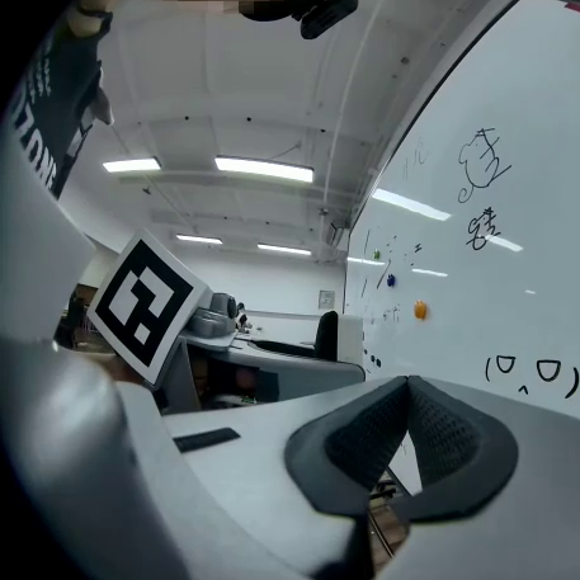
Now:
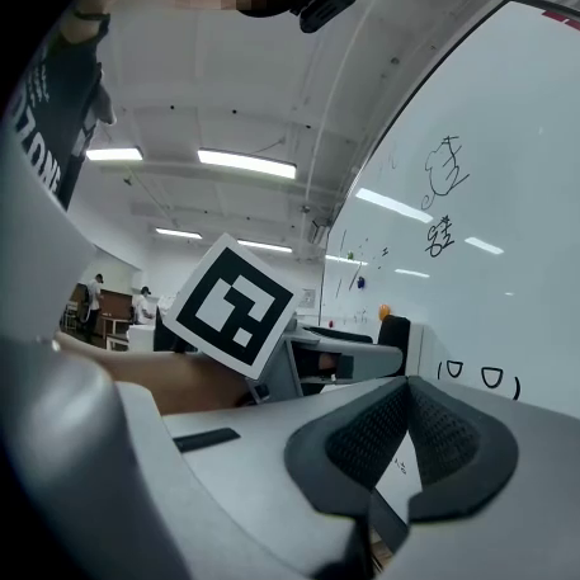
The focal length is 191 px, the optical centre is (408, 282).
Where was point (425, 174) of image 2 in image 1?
[460, 167]
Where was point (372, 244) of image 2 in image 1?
[402, 241]
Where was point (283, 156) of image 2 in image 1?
[300, 161]
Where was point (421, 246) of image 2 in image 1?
[462, 240]
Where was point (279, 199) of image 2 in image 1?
[297, 203]
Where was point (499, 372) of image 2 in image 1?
[556, 364]
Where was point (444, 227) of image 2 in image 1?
[488, 219]
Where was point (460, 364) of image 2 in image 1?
[511, 359]
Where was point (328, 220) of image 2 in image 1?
[345, 222]
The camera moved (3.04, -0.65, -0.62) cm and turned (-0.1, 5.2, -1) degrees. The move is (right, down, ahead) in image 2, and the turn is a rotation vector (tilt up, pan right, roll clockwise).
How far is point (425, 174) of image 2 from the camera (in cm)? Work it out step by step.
Match in image 1: (460, 167)
Lens distortion: too large to triangulate
Depth by eye: about 27.0 cm
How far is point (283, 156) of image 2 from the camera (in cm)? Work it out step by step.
Match in image 1: (300, 161)
Lens distortion: too large to triangulate
Depth by eye: about 220.7 cm
